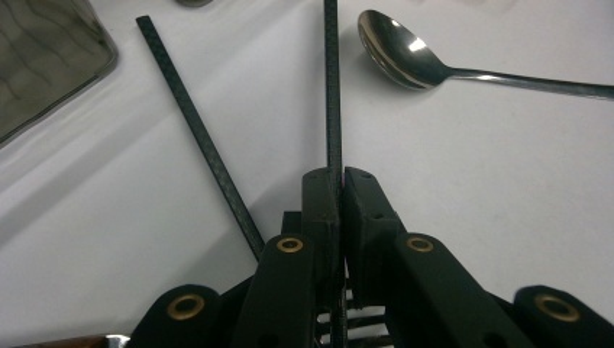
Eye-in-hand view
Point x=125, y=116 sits 0.125 m from the camera.
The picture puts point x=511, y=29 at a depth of 0.168 m.
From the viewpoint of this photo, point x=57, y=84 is 0.115 m away.
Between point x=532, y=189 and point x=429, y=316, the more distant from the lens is point x=532, y=189.
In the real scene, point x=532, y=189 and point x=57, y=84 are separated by 0.197 m, point to point.
